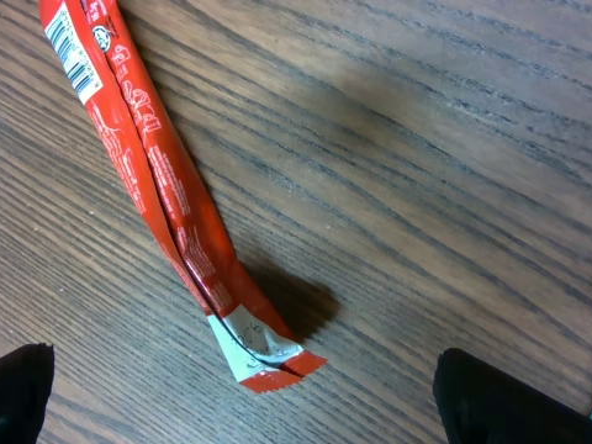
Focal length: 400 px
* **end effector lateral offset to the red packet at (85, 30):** 5 cm to the left
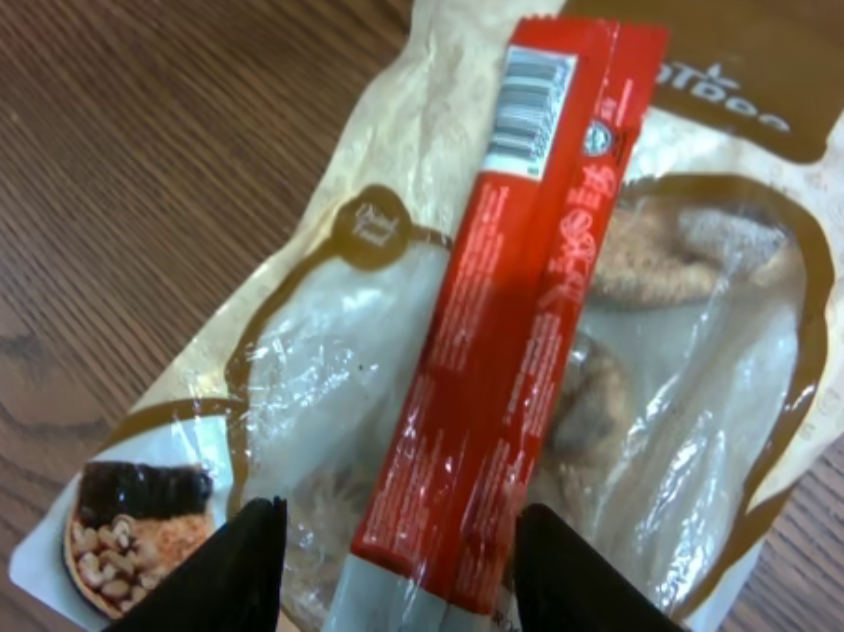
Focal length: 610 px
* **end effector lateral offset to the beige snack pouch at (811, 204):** 8 cm to the right
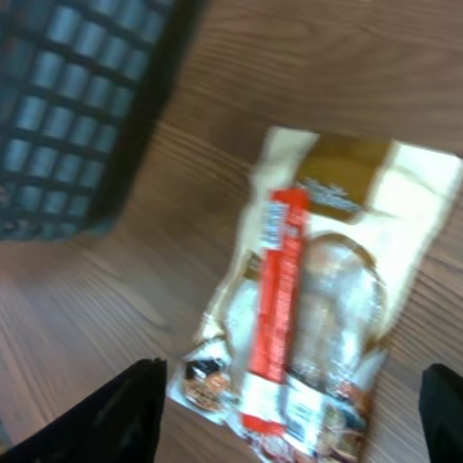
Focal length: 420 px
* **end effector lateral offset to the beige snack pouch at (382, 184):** 5 cm to the right
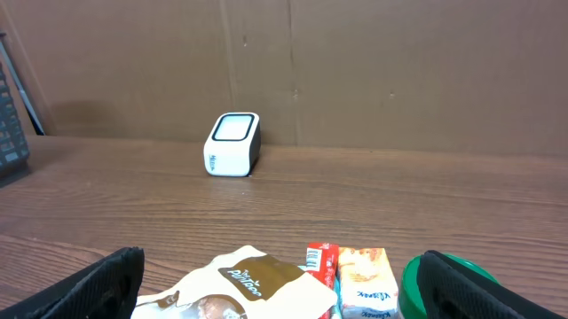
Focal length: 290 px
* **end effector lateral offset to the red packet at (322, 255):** 4 cm to the right
